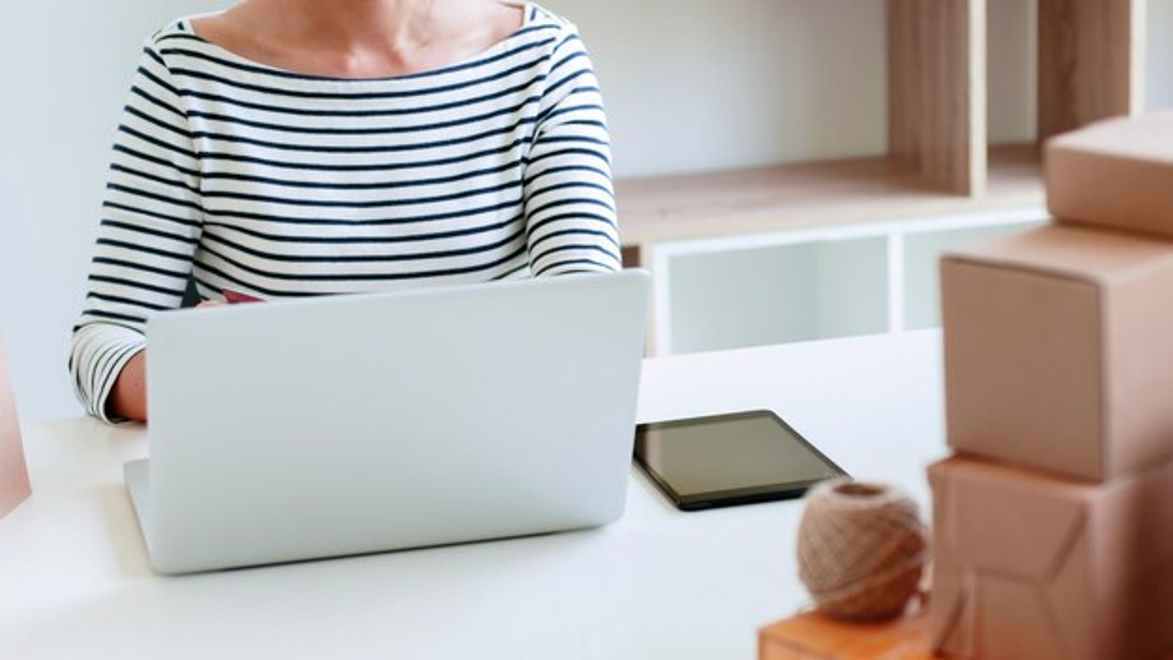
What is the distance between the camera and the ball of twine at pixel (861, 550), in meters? 1.515 m
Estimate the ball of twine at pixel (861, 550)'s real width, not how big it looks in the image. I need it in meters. 0.079 m
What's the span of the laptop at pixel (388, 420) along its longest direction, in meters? 0.330 m
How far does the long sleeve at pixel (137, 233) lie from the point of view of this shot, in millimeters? 2165 mm
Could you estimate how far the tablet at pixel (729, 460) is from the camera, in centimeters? 191.1 cm
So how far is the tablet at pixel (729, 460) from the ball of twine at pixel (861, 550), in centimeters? 40.1 cm
